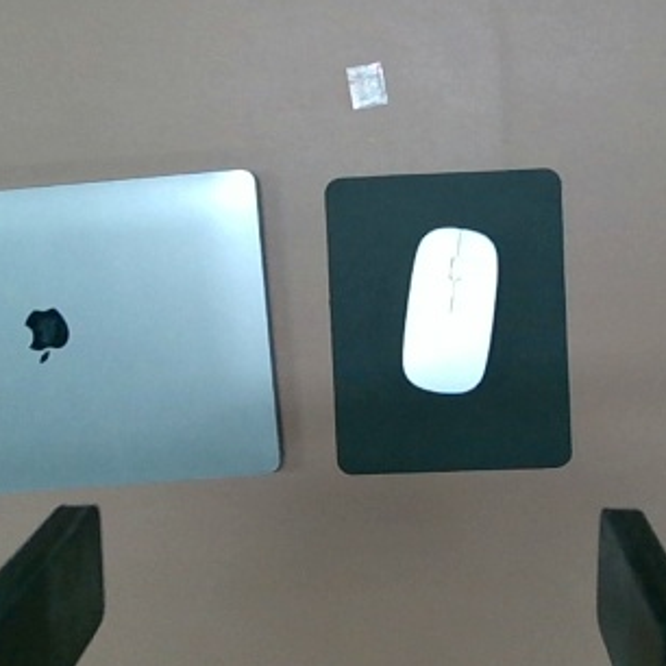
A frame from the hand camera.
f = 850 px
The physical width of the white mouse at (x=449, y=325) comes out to 2 inches.
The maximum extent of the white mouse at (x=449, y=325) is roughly 4 inches.
